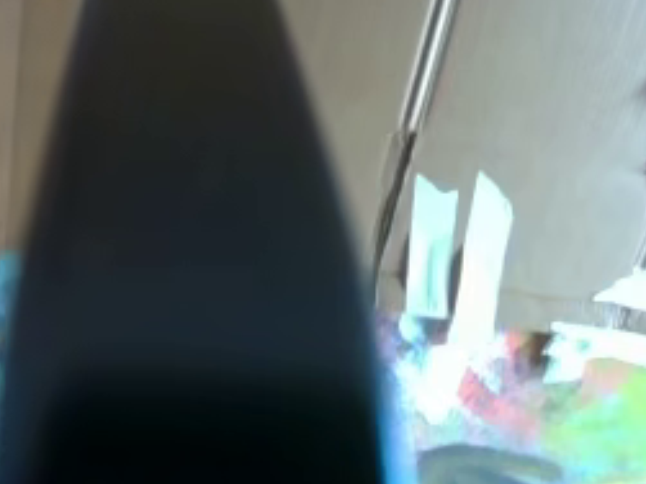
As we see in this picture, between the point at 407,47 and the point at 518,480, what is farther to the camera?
the point at 518,480

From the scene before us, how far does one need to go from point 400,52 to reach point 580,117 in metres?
0.219

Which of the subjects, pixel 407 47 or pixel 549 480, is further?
pixel 549 480

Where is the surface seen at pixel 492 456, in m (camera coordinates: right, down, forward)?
(0.223, 0.291, 1.178)

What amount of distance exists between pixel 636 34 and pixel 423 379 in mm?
467

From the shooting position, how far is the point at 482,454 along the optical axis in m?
1.174

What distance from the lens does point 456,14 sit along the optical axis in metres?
0.924

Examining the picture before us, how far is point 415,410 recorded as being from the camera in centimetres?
112.8

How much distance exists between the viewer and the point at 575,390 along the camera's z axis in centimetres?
114.4

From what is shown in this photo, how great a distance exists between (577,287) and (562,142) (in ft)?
0.617

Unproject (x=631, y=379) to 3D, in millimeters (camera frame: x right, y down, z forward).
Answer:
(387, 178, 1148)

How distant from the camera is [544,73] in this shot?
0.965 metres

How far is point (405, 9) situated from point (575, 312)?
0.438m

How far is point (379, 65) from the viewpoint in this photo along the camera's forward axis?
93.1 centimetres

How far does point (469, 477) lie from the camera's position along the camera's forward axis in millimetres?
1190

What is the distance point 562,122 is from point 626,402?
1.325 feet

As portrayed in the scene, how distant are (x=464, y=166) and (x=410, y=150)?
0.216 feet

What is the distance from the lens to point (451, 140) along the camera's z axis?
38.51 inches

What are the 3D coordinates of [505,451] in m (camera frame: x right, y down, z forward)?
(0.239, 0.283, 1.176)

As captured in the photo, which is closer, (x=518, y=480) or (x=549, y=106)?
(x=549, y=106)

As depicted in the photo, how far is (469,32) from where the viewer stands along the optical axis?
3.063ft
